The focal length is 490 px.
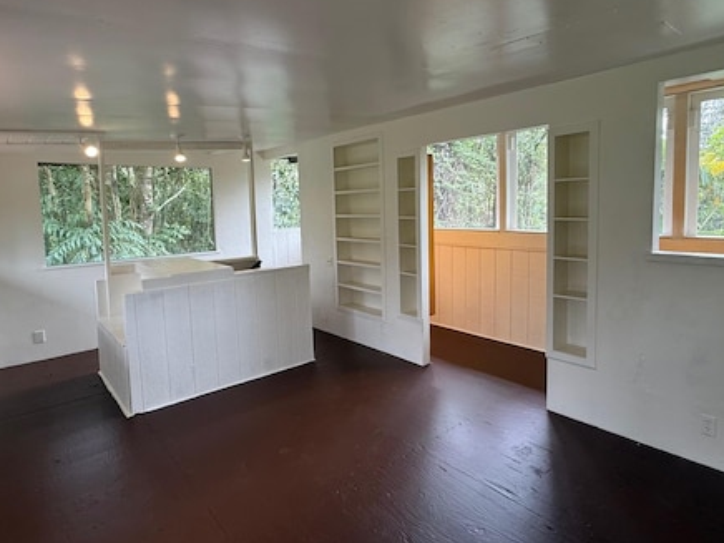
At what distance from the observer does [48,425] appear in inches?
148

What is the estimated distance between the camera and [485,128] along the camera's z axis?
12.5 ft

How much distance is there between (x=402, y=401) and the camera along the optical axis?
3951mm

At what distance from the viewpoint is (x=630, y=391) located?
319cm

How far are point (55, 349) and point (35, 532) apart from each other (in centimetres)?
341

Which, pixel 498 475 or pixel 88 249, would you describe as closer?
pixel 498 475

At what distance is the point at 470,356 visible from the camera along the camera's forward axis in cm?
500

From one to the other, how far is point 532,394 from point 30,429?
384 cm

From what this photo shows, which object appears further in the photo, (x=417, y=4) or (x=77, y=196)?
(x=77, y=196)

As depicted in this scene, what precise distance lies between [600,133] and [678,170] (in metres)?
1.41

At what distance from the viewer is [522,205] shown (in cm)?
522

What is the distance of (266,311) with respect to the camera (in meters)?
4.63

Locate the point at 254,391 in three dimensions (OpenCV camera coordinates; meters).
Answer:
(-0.92, 1.01, 4.28)

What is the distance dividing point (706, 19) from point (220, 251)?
5.69 metres

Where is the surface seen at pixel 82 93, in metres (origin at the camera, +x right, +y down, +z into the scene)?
(-1.75, -1.12, 3.01)

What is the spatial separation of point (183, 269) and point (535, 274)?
3411 mm

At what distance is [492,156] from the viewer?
5.43 m

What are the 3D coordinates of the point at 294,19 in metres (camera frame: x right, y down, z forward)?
(-0.27, -1.00, 1.87)

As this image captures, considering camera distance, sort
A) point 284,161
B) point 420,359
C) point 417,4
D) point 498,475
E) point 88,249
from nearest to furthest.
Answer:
1. point 417,4
2. point 498,475
3. point 420,359
4. point 88,249
5. point 284,161

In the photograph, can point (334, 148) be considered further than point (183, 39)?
Yes

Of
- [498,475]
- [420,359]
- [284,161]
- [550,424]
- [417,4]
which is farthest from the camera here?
[284,161]

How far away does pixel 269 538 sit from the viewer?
244 centimetres

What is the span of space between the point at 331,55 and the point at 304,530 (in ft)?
7.72
